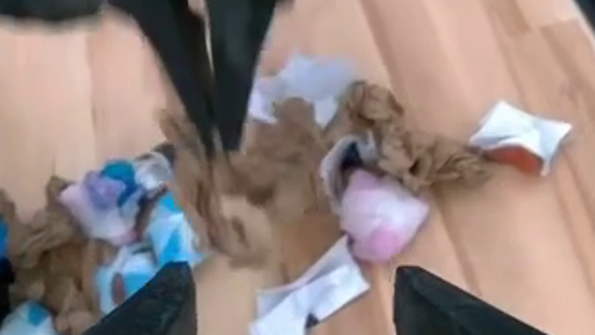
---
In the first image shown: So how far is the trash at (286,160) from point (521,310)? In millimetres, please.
167

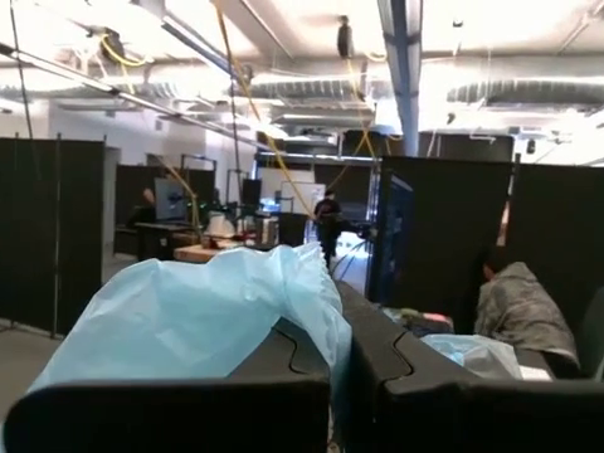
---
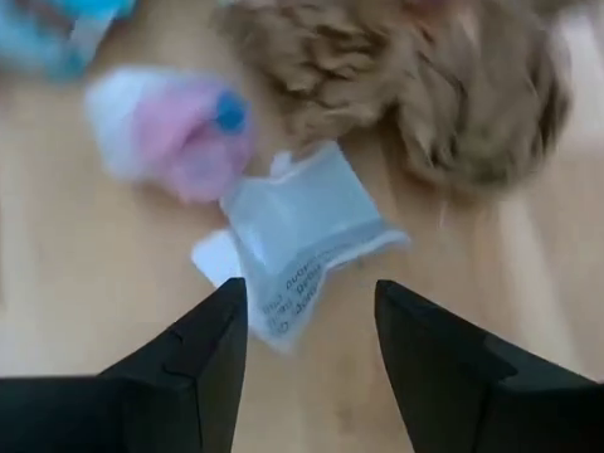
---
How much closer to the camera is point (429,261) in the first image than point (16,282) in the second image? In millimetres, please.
2996

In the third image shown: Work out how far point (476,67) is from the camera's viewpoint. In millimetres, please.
123

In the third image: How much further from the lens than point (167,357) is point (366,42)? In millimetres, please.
66

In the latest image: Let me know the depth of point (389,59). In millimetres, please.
128

